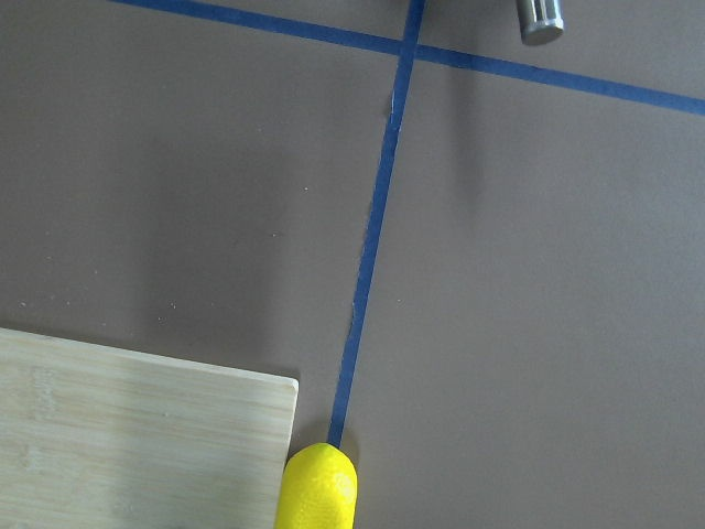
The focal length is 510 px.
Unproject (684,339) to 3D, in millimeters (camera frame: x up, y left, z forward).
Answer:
(-55, -235, 362)

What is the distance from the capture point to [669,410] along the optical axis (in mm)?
366

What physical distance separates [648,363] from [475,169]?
0.19 m

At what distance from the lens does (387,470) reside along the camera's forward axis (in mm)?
369

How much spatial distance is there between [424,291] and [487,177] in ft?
0.29

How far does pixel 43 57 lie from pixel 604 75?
0.38 m

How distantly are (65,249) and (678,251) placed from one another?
16.86 inches

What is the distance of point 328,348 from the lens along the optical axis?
1.186ft

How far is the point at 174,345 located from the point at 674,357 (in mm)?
356

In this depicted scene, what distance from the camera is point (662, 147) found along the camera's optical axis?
350 millimetres

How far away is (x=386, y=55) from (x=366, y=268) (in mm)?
145

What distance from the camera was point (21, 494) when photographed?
35.5 centimetres

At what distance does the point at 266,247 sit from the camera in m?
0.35

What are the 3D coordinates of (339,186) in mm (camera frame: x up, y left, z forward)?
(52, 10, 351)

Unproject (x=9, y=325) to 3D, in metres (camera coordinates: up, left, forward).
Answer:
(-0.045, 0.244, 0.360)

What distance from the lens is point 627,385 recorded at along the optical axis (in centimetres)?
36.4

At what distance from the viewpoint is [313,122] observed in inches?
13.68

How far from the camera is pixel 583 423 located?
0.37m
